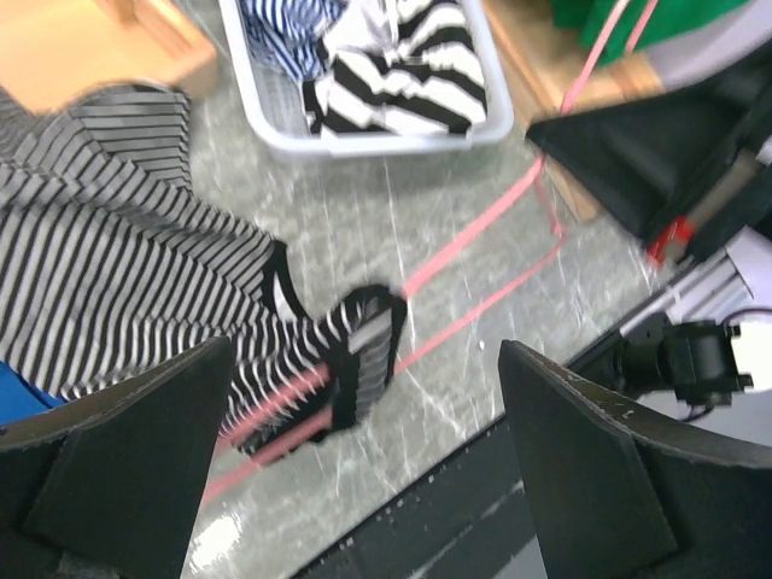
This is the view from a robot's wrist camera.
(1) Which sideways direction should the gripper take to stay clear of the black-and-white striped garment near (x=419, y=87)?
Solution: left
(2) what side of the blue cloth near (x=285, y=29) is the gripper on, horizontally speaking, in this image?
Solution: right
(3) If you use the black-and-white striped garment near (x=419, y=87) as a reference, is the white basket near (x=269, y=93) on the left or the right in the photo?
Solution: left
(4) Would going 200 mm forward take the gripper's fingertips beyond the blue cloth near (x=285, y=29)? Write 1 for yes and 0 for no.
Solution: 0
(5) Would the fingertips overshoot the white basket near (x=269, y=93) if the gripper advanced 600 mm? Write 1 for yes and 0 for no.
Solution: 1
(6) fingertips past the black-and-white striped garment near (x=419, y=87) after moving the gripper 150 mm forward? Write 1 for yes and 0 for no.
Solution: 0
